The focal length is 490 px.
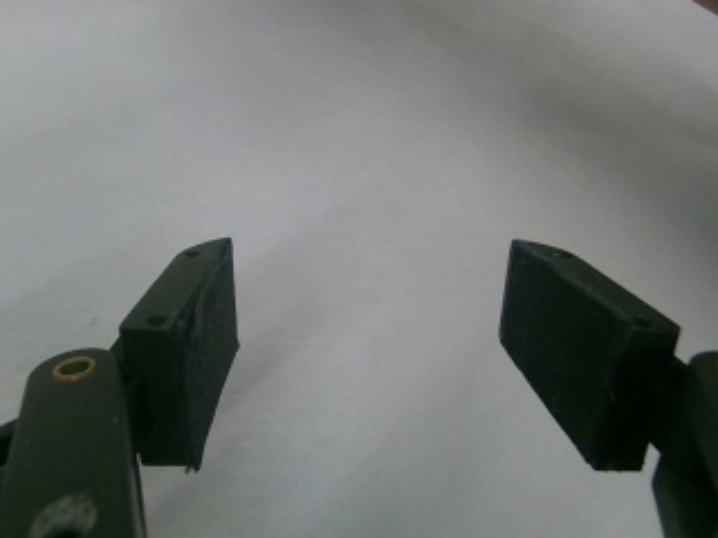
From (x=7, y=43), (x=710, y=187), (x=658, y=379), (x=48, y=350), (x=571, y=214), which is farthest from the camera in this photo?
(x=710, y=187)

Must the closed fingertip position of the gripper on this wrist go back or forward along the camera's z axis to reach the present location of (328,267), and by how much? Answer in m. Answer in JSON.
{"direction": "forward", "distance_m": 0.055}

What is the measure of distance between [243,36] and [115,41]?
51mm

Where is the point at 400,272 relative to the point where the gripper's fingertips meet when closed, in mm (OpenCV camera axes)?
(13, -5, 65)

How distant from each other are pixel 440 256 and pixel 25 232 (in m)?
0.14

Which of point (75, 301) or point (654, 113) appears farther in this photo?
point (654, 113)

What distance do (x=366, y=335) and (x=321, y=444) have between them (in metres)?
0.04

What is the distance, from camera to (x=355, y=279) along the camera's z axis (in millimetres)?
170

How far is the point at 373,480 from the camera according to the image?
0.14m

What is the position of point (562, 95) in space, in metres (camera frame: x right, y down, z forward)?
(0.108, -0.093, 0.268)

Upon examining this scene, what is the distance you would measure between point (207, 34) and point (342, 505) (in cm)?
18.0

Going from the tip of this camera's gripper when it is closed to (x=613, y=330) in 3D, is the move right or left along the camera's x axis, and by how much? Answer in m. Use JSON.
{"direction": "right", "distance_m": 0.038}

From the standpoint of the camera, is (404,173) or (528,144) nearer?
(404,173)

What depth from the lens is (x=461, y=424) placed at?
162 mm

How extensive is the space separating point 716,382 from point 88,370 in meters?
0.09

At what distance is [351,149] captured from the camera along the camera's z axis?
194 millimetres

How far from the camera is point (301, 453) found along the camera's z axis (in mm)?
138

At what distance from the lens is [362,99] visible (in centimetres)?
20.9

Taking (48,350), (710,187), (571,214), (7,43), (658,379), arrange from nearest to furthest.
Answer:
1. (658,379)
2. (48,350)
3. (7,43)
4. (571,214)
5. (710,187)

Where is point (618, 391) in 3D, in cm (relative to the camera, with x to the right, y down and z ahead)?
(3.9, 1.9, 7.7)

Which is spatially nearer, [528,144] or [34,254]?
[34,254]

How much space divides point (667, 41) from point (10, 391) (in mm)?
411

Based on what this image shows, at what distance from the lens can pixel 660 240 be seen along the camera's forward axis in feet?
0.80

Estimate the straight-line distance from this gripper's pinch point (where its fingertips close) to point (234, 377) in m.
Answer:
0.05

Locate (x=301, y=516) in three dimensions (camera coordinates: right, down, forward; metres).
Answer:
(-0.016, 0.068, 0.131)

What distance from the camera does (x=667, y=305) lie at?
0.23m

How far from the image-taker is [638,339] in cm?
7.5
